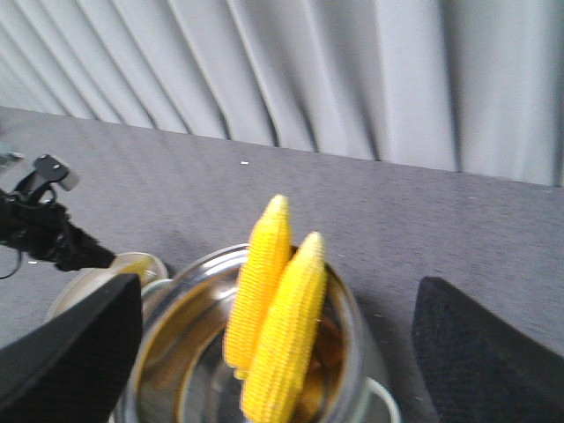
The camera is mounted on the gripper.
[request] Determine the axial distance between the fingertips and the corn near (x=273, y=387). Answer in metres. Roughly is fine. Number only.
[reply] 0.20
